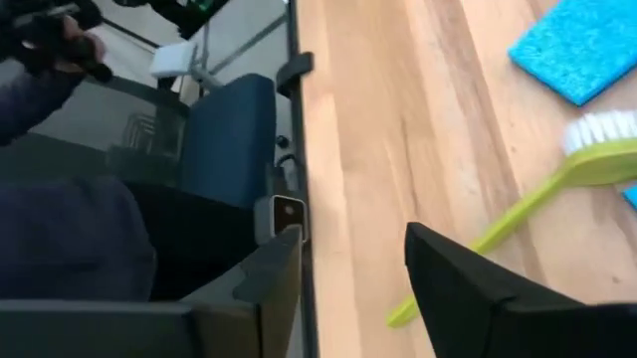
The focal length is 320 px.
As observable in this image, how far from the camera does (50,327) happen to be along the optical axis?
3.5 cm

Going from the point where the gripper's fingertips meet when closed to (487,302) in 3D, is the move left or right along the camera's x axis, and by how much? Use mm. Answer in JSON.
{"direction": "right", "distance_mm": 22}

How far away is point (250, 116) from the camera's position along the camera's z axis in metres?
0.931

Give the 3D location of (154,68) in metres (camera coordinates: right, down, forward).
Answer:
(-0.513, -0.351, 0.995)

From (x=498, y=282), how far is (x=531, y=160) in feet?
0.595

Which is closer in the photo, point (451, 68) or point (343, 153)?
point (451, 68)

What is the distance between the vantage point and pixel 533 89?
219 mm

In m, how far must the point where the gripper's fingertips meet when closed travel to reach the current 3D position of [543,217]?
0.157

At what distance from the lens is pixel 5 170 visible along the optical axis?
81.8 centimetres

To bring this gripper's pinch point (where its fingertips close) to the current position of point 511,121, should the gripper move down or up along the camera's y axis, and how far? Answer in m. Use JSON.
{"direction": "up", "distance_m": 0.060}

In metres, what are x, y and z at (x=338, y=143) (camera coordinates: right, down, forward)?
(0.019, -0.037, 0.320)

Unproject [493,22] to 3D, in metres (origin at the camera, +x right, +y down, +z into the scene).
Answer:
(0.134, -0.123, 0.247)

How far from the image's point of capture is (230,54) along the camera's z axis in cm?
215.1

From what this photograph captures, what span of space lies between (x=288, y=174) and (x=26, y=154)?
0.906 m

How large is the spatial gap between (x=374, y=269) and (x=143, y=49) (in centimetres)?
241.8

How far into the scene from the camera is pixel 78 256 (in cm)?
46.3

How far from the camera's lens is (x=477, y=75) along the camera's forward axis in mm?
246

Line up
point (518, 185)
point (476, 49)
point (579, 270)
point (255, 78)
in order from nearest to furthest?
1. point (579, 270)
2. point (518, 185)
3. point (476, 49)
4. point (255, 78)

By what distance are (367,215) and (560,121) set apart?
0.152 meters

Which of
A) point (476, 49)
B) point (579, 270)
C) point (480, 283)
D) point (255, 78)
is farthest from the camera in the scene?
point (255, 78)

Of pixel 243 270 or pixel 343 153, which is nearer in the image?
pixel 243 270

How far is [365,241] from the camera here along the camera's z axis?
0.275 m

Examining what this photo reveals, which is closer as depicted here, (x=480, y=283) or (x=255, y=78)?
(x=480, y=283)

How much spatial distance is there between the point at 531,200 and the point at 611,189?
1.58 inches

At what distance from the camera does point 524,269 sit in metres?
0.199

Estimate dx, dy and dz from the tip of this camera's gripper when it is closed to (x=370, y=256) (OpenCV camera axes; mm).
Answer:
(32, 44, 160)

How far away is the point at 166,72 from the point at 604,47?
100.9 cm
